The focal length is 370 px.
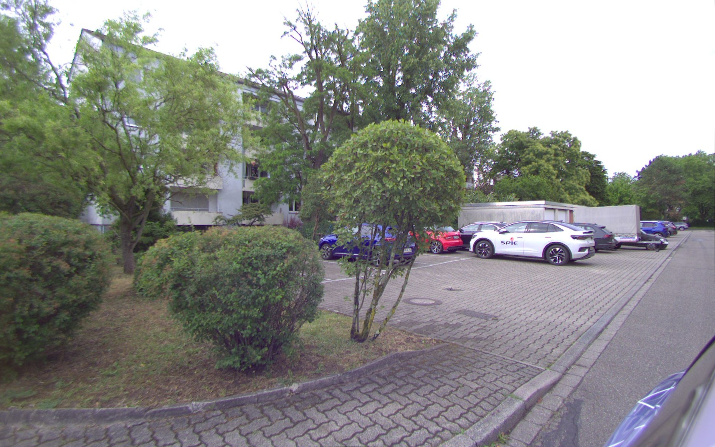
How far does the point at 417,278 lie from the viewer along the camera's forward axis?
10.3 metres

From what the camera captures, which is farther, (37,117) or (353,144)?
(37,117)

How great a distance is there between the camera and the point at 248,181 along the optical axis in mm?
31452

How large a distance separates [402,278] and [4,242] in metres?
8.28

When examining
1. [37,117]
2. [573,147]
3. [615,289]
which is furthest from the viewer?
[573,147]

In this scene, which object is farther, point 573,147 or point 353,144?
point 573,147

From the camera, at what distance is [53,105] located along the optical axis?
6.79 metres

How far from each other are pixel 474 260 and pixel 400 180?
447 inches

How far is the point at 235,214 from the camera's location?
31268 mm

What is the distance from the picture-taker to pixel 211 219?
29.0 meters

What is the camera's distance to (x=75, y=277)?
12.2 ft

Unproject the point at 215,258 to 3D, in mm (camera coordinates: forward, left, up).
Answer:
(3149, 1173, -322)

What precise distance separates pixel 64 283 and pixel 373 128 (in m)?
3.40

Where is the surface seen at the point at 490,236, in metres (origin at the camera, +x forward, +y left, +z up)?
(15.08, -5.61, -0.68)

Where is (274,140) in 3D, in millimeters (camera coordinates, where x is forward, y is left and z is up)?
(23298, 4928, 4797)

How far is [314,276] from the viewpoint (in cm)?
1015

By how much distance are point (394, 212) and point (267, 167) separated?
19.8m

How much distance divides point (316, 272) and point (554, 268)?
7.70m

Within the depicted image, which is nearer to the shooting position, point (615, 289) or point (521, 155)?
point (615, 289)

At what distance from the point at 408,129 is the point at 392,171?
0.47 m

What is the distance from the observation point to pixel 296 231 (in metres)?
3.76

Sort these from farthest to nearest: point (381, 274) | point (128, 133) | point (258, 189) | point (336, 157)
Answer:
point (258, 189) > point (381, 274) > point (128, 133) > point (336, 157)

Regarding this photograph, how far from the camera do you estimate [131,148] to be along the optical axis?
8250mm
